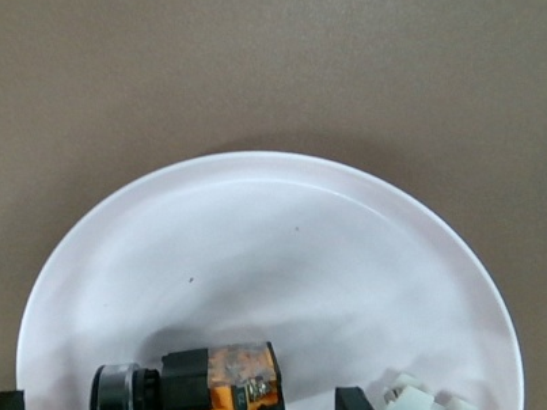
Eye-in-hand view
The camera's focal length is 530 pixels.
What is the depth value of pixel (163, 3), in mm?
approximately 183mm
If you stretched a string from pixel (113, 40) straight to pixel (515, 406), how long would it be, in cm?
approximately 19.5cm
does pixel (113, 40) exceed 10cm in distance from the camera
yes
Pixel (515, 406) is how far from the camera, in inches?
approximately 7.7in
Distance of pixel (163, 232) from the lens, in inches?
approximately 7.6in
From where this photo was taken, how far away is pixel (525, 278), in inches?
approximately 8.0in
